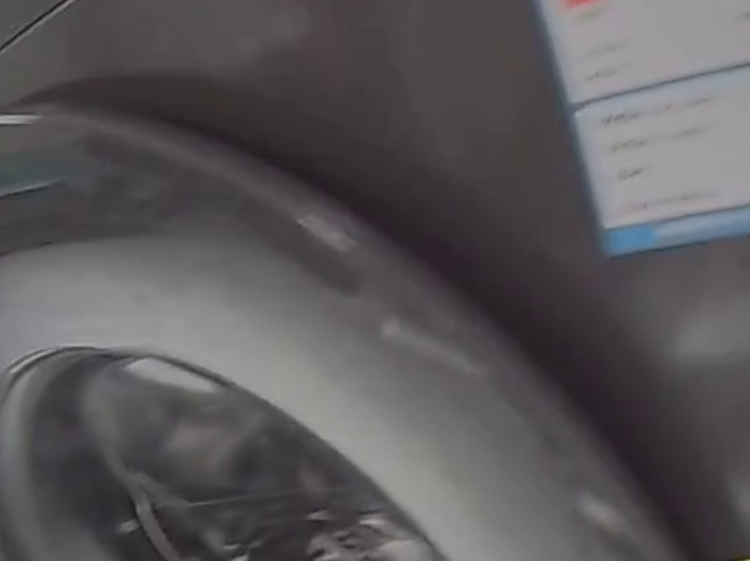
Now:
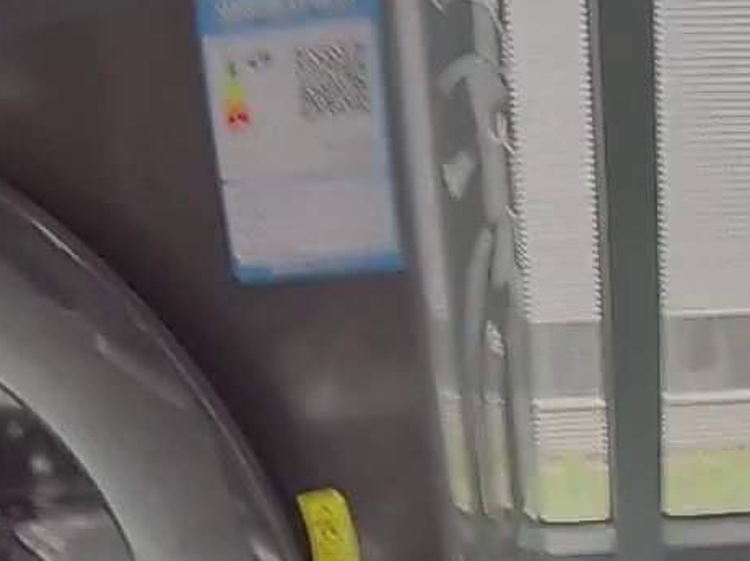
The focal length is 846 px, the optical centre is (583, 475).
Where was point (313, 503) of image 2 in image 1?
out of view
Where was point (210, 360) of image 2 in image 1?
[577, 368]
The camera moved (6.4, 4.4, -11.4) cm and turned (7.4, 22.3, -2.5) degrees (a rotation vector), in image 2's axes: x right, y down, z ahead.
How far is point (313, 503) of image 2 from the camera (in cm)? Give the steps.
In image 1: out of view, so can't triangulate
Estimated depth ≈ 35.0 cm
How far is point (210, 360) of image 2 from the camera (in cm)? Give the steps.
In image 1: (577, 368)
Lens distortion: too large to triangulate
Estimated depth ≈ 32.4 cm
